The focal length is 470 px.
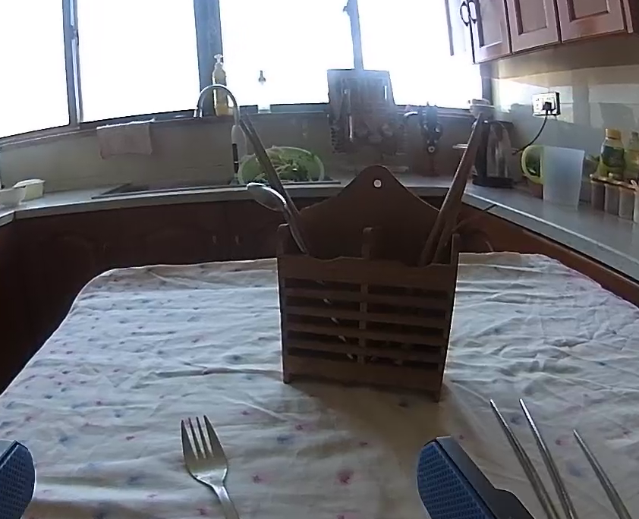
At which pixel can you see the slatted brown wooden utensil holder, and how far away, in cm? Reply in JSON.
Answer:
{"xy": [365, 317], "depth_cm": 37.6}

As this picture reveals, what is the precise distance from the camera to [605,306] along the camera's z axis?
1.896ft

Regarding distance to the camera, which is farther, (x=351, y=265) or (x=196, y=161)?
(x=196, y=161)

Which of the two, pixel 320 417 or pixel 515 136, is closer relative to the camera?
pixel 320 417

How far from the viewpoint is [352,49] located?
6.619 ft

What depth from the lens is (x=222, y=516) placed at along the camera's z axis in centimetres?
24.3

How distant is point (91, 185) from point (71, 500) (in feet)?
6.044

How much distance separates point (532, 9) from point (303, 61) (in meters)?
1.084

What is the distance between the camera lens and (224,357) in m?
0.446

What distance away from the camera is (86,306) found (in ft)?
1.904

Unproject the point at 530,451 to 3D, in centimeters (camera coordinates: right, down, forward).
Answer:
(16.5, 13.5, 30.5)

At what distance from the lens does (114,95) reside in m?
1.945

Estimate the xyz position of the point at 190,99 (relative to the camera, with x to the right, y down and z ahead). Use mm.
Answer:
(-559, -743, 1995)

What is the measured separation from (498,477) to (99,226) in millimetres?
1361

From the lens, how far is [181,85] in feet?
6.482

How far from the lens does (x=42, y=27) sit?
178.5 centimetres

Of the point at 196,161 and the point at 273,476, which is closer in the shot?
the point at 273,476

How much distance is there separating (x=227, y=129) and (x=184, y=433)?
1.692m
